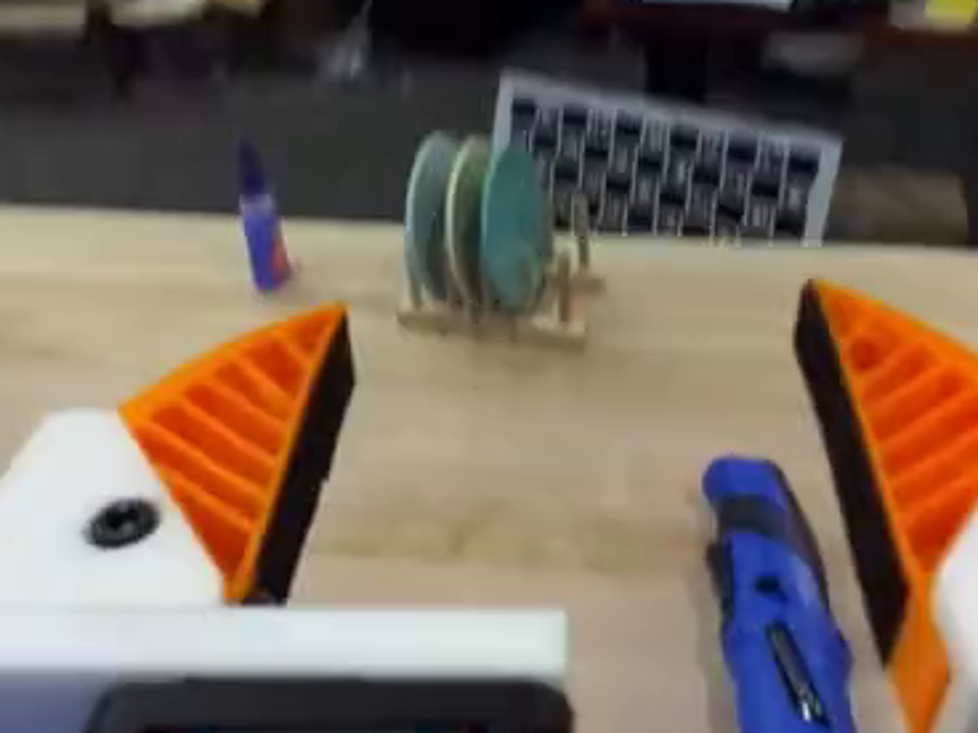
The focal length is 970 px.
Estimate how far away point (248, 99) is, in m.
3.145
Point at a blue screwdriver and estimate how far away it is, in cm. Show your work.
Pixel: (782, 641)
Opposite edges: (723, 613), (825, 593)
Span in the image = sqrt((825 - 723)^2 + (613 - 593)^2) = 104 px
Actual span: about 4.8 cm
Distance = focal length * actual span / span in the image = 970 * 4.8 / 104 = 44.8 cm
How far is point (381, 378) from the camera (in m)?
0.620
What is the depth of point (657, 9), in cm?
147.0
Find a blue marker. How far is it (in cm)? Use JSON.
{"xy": [261, 224], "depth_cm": 67.4}
